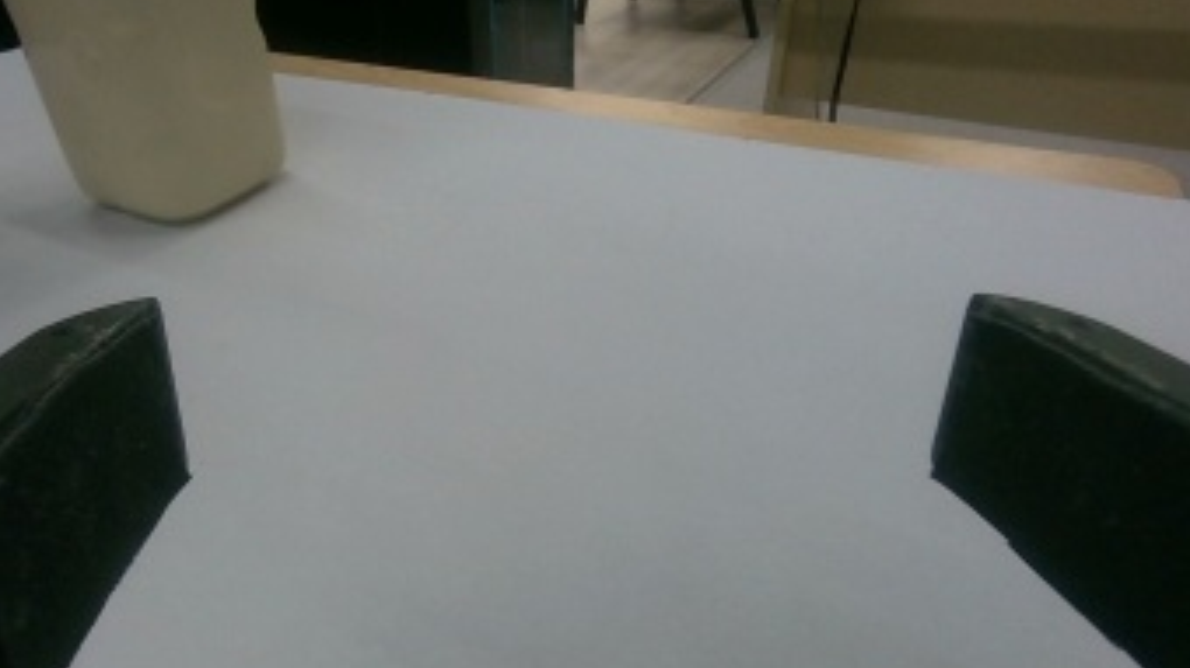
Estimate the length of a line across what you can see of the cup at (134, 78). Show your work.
True size ≈ 9.5 cm
Edges: (44, 99), (263, 49)
Size in pixels = √((263 - 44)² + (99 - 49)²) = 225 px
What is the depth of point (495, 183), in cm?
37.1
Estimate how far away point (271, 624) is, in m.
0.17
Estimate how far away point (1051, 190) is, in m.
0.33
